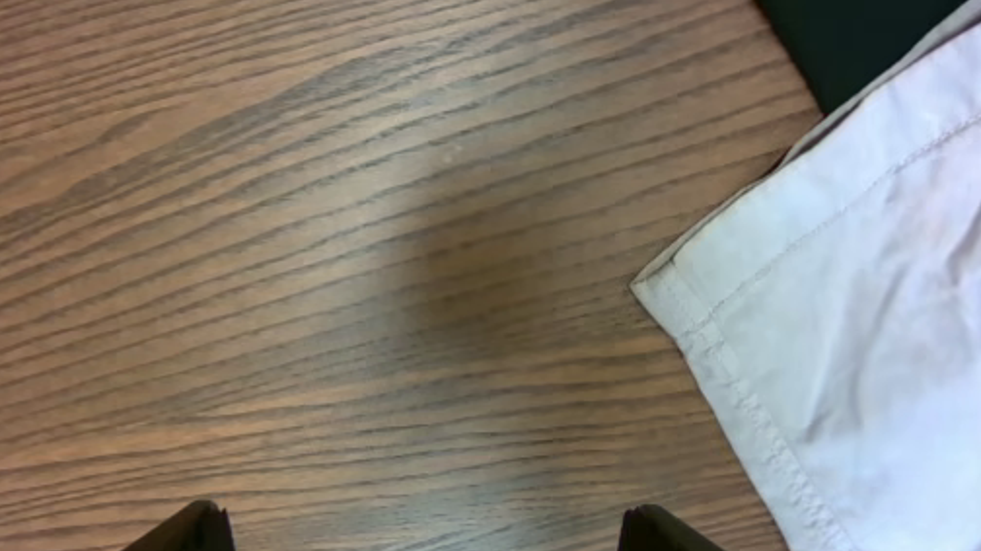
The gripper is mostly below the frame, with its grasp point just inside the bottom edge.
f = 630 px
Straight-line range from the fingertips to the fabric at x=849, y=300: 0.210 m.
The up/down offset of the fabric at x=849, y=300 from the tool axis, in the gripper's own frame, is 0.023 m down.
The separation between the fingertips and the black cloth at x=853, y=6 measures 0.229 m.
